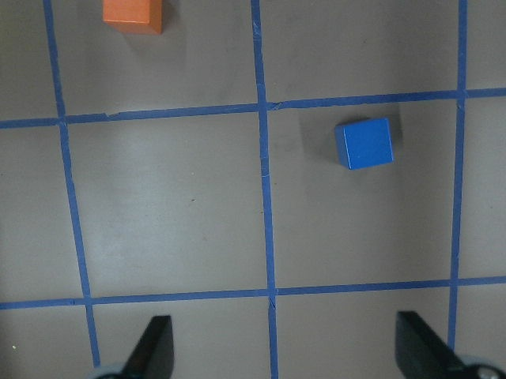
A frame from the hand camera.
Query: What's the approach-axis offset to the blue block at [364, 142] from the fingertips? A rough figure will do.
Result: About 0.25 m.
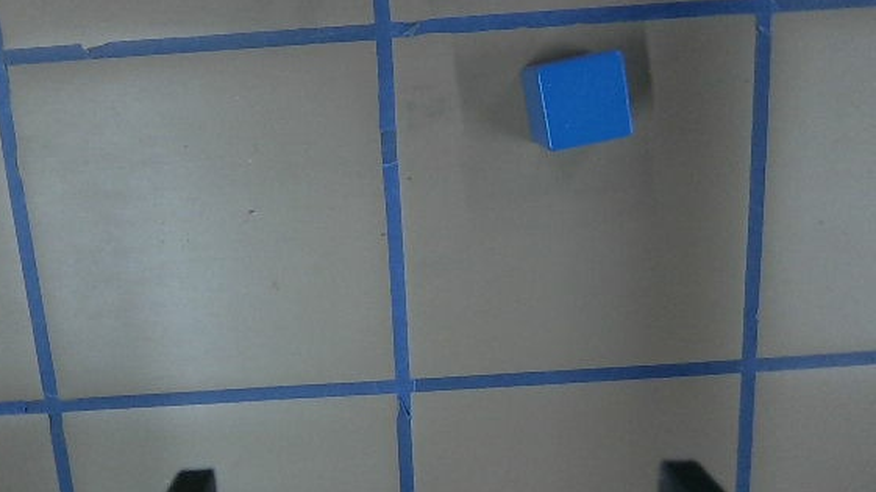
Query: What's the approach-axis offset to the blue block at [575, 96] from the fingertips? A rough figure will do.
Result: About 0.26 m.
